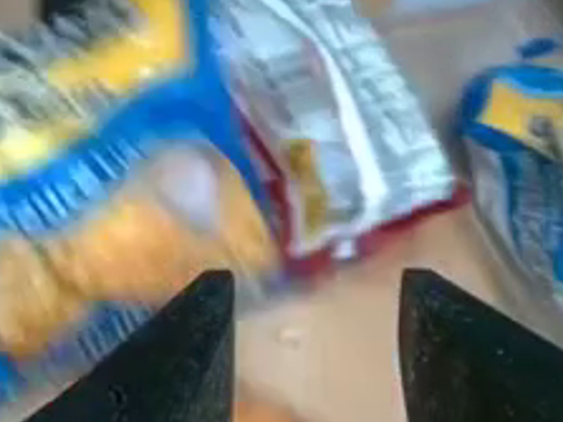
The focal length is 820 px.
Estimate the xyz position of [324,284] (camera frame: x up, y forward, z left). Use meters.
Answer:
(-0.029, 0.339, -0.017)

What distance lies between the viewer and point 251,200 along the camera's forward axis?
277 millimetres

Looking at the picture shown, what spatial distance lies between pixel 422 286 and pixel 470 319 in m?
0.012

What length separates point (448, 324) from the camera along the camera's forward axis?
88 millimetres

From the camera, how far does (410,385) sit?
101 millimetres

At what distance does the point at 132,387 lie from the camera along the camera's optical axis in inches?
2.83

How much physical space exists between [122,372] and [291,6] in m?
0.277

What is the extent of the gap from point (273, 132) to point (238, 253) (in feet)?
0.176

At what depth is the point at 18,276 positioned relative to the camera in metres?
0.229

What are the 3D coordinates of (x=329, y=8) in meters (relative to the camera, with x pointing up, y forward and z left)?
(0.086, 0.345, -0.020)

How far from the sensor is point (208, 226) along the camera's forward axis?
264 mm

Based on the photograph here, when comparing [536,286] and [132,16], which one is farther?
[536,286]

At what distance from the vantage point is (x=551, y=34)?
1.616 feet

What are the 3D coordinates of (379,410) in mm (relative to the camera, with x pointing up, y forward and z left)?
(-77, 326, -38)

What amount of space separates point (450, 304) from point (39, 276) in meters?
0.163

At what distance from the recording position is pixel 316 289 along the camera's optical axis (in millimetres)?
336

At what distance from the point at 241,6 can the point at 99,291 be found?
0.135m

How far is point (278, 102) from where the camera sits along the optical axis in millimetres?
309

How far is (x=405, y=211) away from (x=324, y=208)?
0.045 meters
